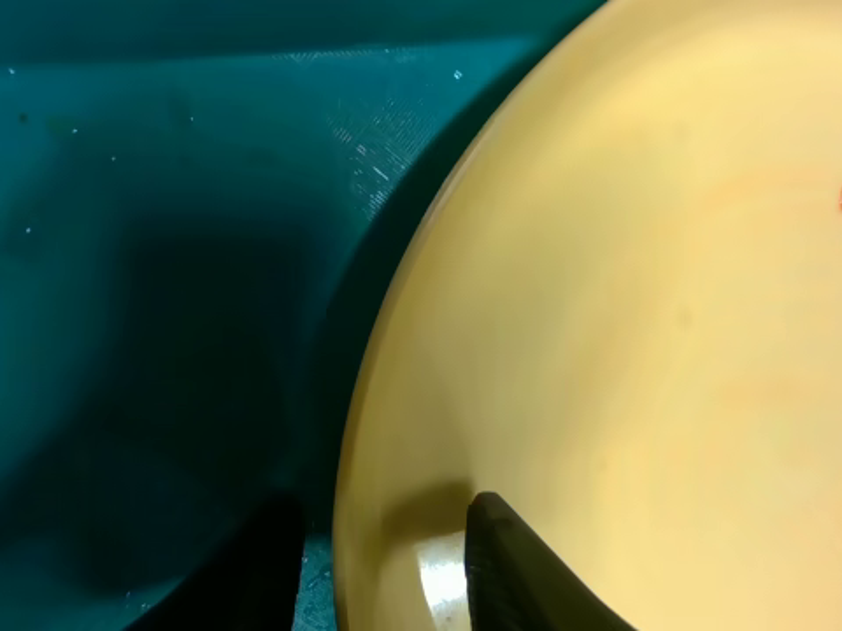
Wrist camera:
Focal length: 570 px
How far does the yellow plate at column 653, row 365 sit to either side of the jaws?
The lateral shift required before the jaws line up with the yellow plate at column 653, row 365 is 5.0 centimeters to the right.
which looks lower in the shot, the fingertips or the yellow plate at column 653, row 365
In the shot, the fingertips appear lower than the yellow plate at column 653, row 365.
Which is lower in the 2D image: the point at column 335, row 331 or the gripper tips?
The gripper tips are lower in the 2D image.
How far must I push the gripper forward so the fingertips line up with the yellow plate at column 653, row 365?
Measured along the approach axis, the fingertips are short of the yellow plate at column 653, row 365 by 1.9 centimeters.
